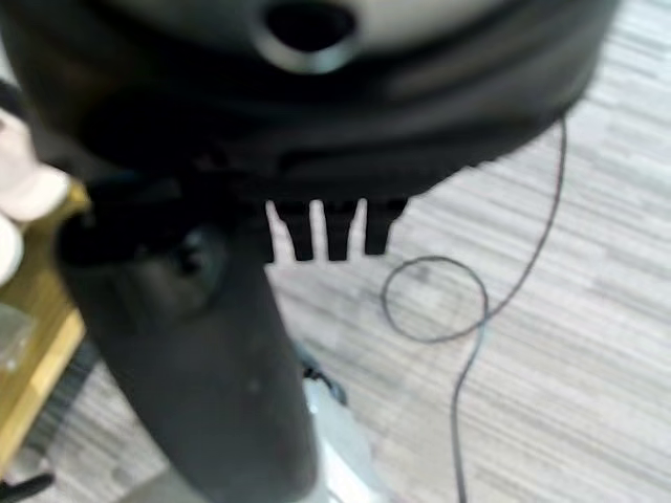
Operator: distance from camera to the spot at (641, 130)? [mm]
Robot: 564 mm.
Operator: Is the spot at (430, 283) at less than 1000 mm from the camera?
Robot: Yes.
Operator: Checking: how far is the spot at (644, 313) from the spot at (391, 417)? [mm]
Robot: 449 mm.
Operator: Q: distance between the spot at (637, 96) and the spot at (621, 75)? [mm]
Robot: 51 mm.
Operator: Which object has the greater depth, the spot at (621, 75) or the spot at (644, 313)?
Robot: The spot at (621, 75).
